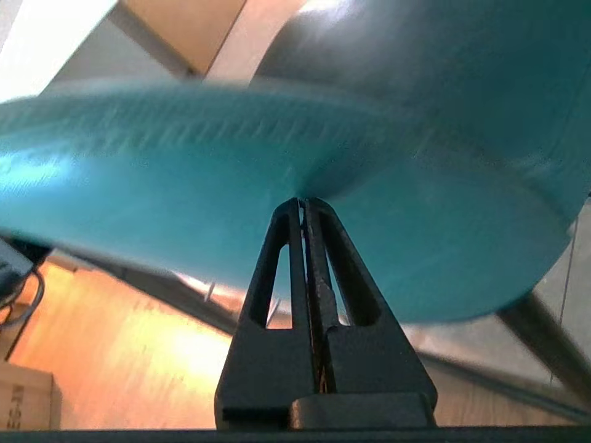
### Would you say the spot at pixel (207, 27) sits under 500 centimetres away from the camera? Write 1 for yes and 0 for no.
1

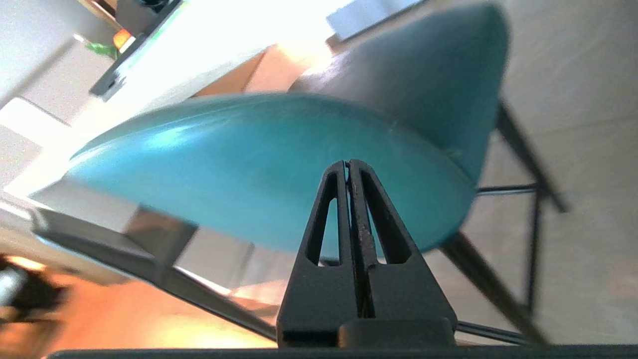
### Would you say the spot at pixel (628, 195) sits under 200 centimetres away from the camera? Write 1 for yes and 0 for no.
1

